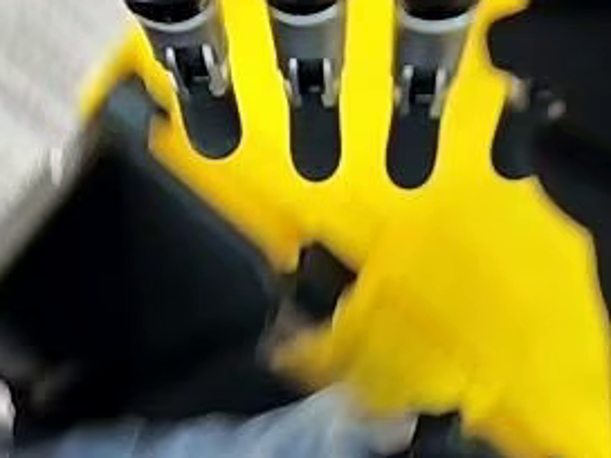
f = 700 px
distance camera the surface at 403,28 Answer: 6.4 inches
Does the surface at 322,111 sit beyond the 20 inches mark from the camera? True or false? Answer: false
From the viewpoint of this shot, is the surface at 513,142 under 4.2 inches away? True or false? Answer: false
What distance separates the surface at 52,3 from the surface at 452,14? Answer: 24.5 inches
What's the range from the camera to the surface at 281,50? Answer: 6.3 inches
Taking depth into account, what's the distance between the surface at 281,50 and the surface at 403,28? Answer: 1.1 inches
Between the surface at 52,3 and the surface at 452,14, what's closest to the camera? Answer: the surface at 452,14
